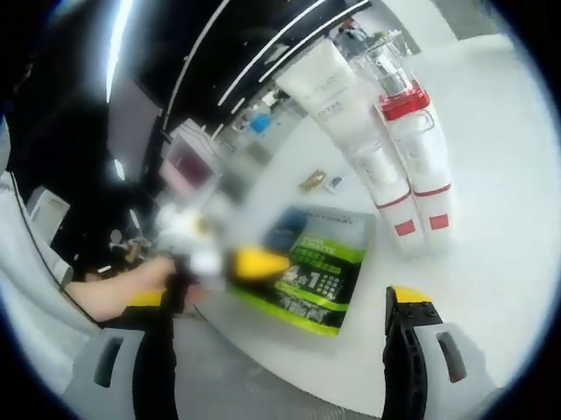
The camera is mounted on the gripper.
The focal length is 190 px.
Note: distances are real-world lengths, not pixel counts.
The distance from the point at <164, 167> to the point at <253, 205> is 52.7 cm.
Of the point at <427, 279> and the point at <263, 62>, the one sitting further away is the point at <263, 62>.
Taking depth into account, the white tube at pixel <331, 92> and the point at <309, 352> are 23.3 cm apart.
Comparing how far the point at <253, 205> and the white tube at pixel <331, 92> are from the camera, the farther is the point at <253, 205>.
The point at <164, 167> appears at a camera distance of 76.3 cm.
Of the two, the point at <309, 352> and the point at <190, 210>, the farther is the point at <190, 210>.
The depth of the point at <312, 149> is 55.0 cm.
